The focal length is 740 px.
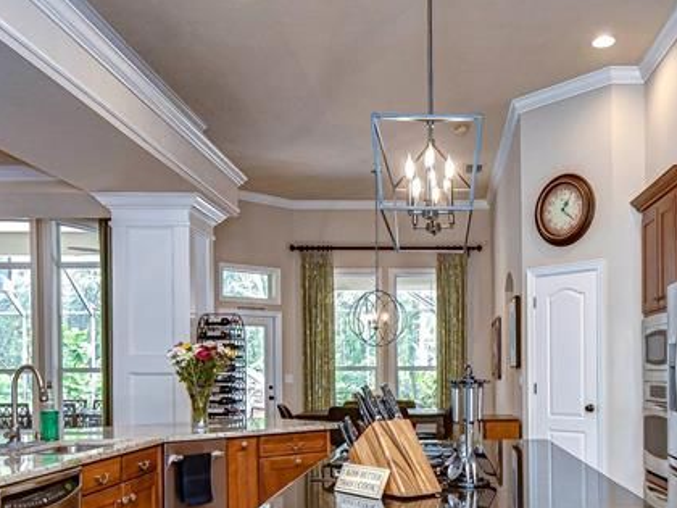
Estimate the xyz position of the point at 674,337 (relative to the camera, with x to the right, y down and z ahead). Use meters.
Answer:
(1.86, 0.46, 3.83)

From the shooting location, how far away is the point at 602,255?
5.31 meters

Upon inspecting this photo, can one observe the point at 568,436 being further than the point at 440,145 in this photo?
No

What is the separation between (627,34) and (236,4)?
249 cm

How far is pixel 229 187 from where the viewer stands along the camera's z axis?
7.22m

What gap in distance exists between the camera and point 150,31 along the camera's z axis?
5.04 m

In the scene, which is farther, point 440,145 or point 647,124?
point 440,145

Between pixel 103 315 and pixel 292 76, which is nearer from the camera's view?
pixel 292 76

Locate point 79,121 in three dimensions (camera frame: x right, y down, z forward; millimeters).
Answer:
(-1408, -713, 4552)

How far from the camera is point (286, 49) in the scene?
5.31 metres

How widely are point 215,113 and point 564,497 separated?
5.43 m

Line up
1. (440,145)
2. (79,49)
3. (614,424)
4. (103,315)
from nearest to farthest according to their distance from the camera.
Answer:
(79,49) → (614,424) → (440,145) → (103,315)

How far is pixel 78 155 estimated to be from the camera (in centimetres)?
524

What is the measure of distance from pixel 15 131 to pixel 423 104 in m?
3.04

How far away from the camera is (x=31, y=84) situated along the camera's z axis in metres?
4.02

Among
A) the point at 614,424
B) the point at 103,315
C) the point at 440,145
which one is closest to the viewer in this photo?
the point at 614,424

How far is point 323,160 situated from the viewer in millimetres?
8176

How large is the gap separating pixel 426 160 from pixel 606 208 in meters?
2.53

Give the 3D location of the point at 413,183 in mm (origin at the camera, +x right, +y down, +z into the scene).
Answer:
(371, -320, 3497)

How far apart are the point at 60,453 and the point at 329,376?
6.30 metres

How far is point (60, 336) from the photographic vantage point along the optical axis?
929 centimetres

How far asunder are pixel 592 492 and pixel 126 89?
3.90 m

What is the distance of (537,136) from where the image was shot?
19.5 feet
